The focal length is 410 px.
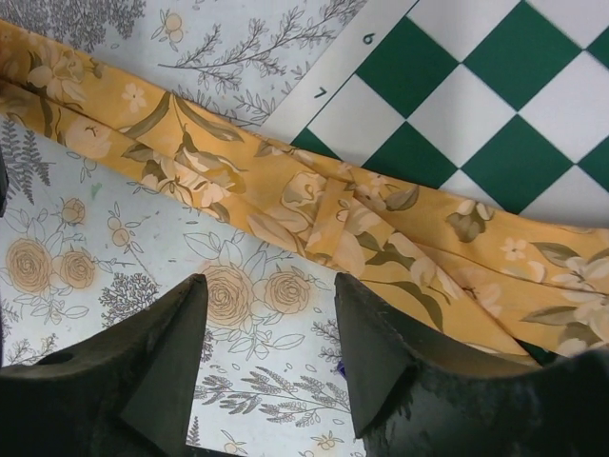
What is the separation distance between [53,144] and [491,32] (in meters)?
0.265

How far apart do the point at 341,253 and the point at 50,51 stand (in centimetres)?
21.6

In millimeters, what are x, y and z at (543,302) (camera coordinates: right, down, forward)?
(112, 35, 202)

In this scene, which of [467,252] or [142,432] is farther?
[467,252]

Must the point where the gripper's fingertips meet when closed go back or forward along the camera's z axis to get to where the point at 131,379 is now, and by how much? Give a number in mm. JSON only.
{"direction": "back", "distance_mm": 76}

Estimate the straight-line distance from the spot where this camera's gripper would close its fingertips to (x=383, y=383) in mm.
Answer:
67

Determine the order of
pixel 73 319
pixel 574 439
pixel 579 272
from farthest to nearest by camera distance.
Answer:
pixel 73 319 → pixel 579 272 → pixel 574 439

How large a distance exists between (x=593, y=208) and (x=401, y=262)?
0.311 feet

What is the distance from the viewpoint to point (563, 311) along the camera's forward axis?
0.201 metres

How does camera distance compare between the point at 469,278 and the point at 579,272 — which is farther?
the point at 469,278

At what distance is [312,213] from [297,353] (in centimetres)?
8.7

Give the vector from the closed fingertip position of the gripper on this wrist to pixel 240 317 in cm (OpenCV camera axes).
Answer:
(-2.7, 3.5, 10.3)

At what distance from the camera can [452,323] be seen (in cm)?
22.0

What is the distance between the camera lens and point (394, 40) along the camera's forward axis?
0.216m

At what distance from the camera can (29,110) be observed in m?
0.254

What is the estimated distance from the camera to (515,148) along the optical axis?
0.697 feet

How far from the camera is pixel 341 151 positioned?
0.227 m

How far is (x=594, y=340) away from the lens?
0.663 ft

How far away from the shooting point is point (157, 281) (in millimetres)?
259

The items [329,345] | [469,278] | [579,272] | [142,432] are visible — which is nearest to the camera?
[142,432]

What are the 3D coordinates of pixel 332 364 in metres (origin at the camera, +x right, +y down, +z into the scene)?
(0.016, 0.080, 0.245)

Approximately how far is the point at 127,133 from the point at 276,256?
0.384 feet

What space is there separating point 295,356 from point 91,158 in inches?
6.97

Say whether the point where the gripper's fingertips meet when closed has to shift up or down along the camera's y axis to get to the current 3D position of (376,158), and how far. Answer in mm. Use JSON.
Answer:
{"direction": "up", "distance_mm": 57}

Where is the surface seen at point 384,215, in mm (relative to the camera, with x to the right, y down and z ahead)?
(42, -7, 223)

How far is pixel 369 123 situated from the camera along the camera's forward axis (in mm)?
223

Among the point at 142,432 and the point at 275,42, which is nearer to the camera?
the point at 142,432
